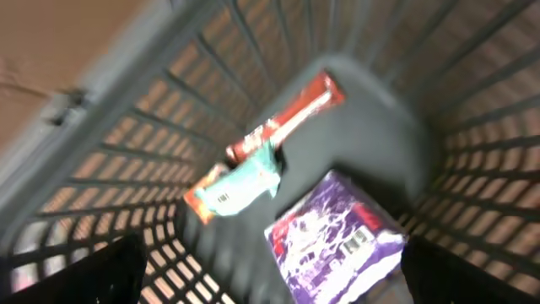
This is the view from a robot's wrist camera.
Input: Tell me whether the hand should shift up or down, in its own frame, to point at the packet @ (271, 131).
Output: Down.
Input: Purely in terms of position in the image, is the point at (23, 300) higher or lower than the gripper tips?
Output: Lower.
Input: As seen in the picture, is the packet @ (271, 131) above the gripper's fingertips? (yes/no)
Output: Yes.
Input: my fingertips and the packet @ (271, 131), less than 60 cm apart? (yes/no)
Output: Yes.
